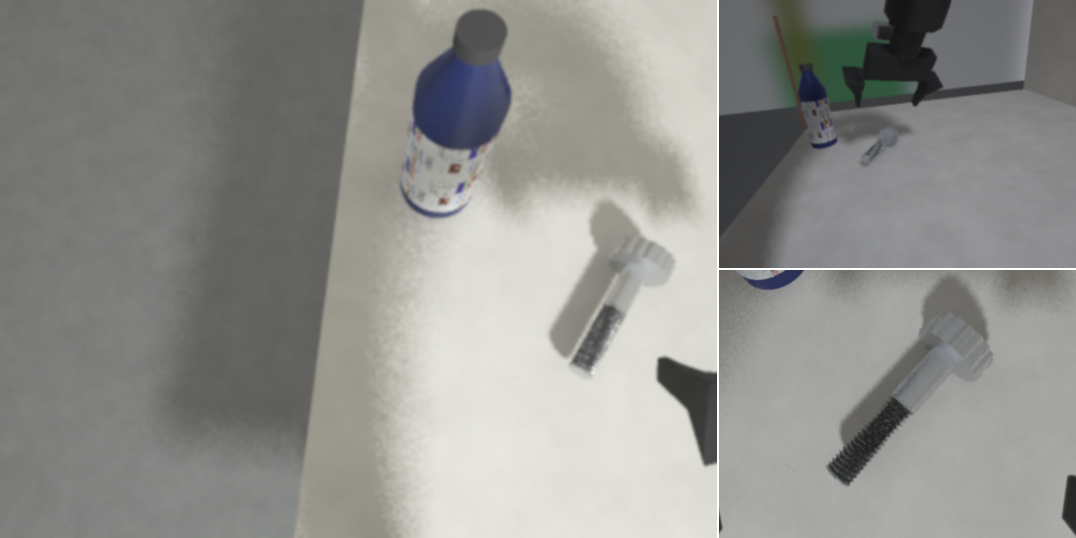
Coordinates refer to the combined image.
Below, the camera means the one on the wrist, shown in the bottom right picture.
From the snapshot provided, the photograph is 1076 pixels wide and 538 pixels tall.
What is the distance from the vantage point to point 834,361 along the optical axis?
259 millimetres

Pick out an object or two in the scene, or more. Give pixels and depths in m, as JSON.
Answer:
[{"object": "bolt", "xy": [916, 388], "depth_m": 0.208}]

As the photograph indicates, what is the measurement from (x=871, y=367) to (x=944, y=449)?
7.9 centimetres

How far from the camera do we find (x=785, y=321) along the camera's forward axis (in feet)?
0.90

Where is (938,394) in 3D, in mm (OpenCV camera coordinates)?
(28, -6, 239)

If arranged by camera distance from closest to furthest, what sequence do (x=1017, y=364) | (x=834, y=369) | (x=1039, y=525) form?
(x=1039, y=525) < (x=1017, y=364) < (x=834, y=369)

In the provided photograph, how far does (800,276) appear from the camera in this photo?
11.15 inches

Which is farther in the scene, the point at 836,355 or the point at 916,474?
the point at 836,355

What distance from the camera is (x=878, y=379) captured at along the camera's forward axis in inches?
9.81

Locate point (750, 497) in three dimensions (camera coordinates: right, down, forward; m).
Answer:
(-0.104, 0.067, 0.244)

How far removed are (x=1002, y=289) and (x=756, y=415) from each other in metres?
0.20

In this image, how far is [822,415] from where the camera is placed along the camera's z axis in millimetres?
250

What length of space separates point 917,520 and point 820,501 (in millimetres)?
67

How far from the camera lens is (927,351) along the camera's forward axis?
0.814 feet

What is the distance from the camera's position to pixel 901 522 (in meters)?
0.22

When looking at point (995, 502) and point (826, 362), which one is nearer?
point (995, 502)

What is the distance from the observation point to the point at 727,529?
241 mm
